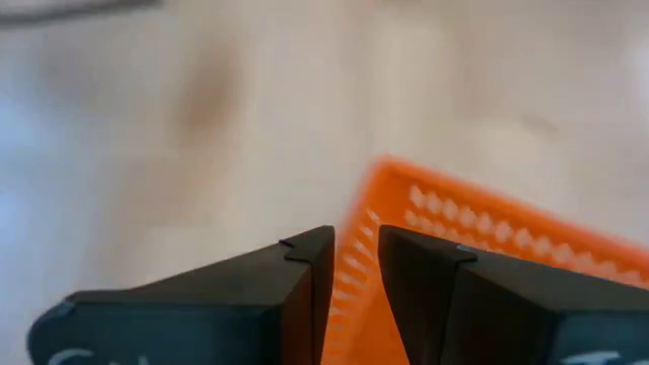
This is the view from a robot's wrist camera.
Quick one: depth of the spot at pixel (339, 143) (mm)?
207mm.
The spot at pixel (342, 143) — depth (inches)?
8.1in.
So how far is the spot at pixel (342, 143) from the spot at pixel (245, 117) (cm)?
7.3cm.
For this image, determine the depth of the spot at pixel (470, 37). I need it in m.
0.216m.
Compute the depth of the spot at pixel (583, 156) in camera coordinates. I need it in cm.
17.6cm.
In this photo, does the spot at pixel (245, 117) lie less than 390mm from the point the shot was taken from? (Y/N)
Y.
